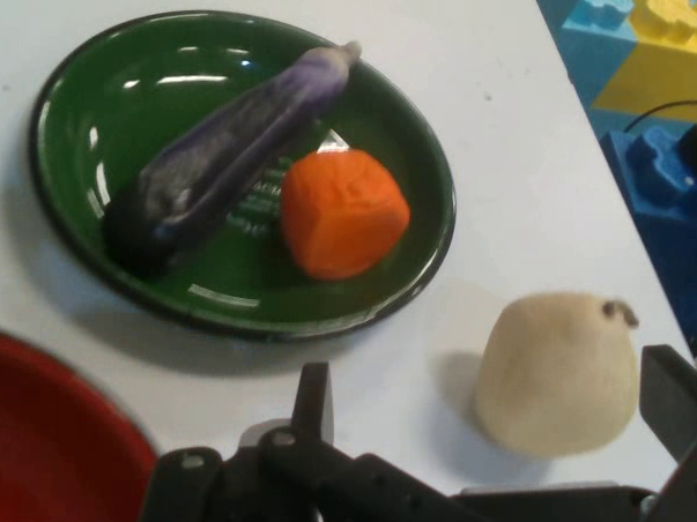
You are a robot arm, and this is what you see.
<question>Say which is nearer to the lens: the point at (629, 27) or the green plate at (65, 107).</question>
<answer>The green plate at (65, 107).</answer>
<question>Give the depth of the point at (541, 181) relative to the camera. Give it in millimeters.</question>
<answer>486 millimetres.</answer>
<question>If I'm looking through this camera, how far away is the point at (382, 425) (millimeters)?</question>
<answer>337 millimetres.</answer>
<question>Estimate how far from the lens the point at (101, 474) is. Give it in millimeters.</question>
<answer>262 millimetres.</answer>
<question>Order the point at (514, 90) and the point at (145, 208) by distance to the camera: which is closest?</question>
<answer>The point at (145, 208).</answer>
